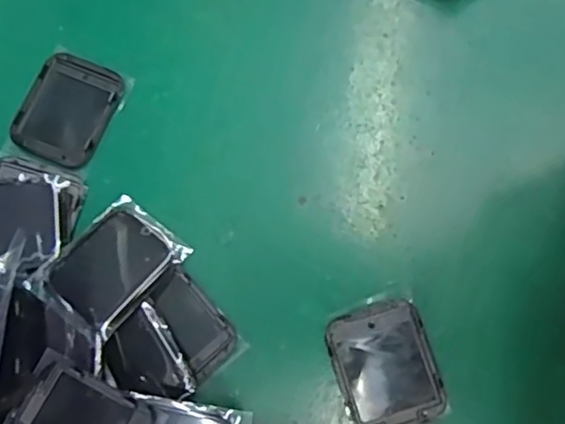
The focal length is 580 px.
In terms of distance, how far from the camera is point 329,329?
0.199 meters

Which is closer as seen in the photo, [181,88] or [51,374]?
[51,374]

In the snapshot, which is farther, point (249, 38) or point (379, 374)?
point (249, 38)

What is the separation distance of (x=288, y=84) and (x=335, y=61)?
0.020 metres

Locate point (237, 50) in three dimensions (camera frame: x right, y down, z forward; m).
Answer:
(-0.017, -0.062, 0.226)

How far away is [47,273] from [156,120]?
67 mm

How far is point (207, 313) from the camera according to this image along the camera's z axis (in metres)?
0.203

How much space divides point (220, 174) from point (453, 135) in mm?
87

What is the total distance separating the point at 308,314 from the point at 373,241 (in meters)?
0.035

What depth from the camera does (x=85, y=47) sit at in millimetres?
229

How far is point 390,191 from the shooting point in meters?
0.209

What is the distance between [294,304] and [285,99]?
77mm

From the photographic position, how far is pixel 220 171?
0.710ft

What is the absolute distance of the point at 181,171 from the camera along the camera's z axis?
0.216 metres

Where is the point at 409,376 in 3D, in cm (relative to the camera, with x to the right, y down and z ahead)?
(4.2, 5.5, 19.3)

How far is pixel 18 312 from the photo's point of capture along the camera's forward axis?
194mm

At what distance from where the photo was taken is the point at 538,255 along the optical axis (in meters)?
0.199

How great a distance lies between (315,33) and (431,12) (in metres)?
0.045

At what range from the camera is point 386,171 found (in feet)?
0.692

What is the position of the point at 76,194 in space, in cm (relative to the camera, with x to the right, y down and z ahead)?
(-7.4, -0.6, 21.4)
